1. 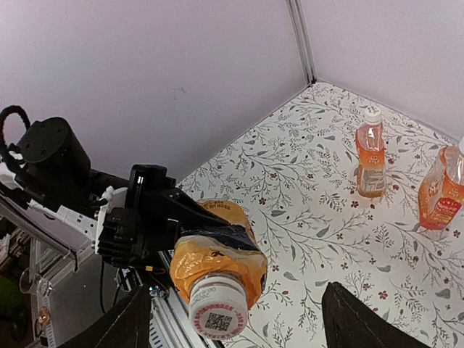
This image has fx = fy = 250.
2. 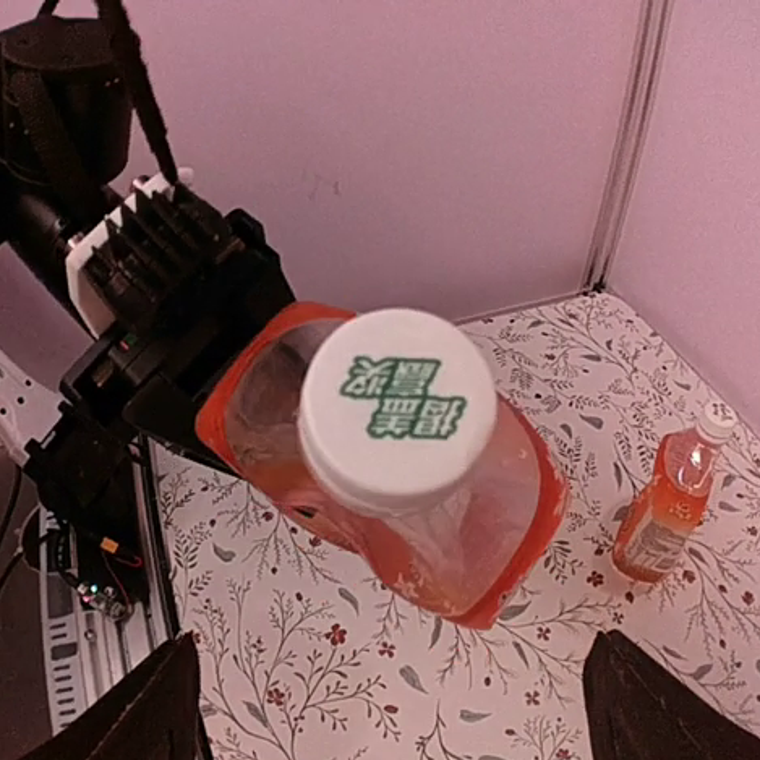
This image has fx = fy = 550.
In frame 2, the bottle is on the right.
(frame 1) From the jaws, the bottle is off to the right as seen in the photo.
